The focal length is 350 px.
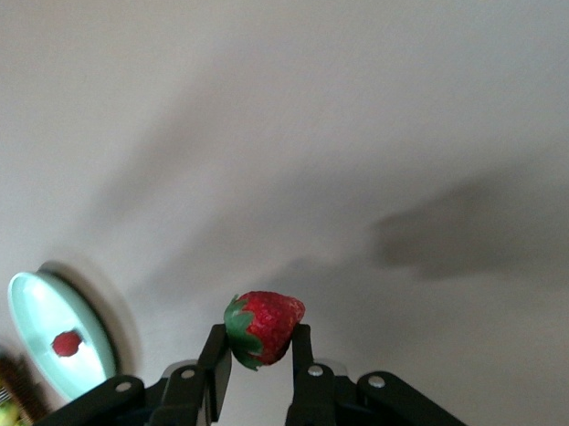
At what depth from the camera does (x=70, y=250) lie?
15.05 inches

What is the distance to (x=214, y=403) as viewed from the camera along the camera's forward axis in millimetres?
124

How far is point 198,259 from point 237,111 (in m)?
0.12

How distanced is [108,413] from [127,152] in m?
0.23

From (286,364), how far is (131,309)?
0.18m

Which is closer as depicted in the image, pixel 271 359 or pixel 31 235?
pixel 271 359

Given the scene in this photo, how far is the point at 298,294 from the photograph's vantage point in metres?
0.24

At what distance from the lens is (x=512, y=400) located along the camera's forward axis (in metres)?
0.19

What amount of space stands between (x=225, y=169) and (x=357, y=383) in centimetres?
16.6

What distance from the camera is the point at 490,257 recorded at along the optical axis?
0.18 meters

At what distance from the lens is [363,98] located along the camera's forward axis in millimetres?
182

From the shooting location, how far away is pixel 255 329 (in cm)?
13.9

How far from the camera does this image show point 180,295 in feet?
1.02

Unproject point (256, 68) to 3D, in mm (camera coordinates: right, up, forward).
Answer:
(-17, 84, 206)

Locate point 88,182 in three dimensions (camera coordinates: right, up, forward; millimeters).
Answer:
(-182, 28, 326)

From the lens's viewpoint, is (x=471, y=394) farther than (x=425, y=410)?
Yes

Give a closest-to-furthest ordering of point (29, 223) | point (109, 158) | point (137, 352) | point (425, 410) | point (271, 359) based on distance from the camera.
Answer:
1. point (425, 410)
2. point (271, 359)
3. point (109, 158)
4. point (137, 352)
5. point (29, 223)

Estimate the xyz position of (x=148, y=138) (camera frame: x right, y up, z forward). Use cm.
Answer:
(-10.3, 5.7, 26.8)

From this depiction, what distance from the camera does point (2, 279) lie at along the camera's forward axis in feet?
1.66

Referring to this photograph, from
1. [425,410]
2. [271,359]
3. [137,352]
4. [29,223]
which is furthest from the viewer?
[29,223]

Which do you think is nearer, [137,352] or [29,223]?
[137,352]

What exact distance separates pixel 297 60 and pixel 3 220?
44.8 cm

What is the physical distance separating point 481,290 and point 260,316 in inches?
4.73
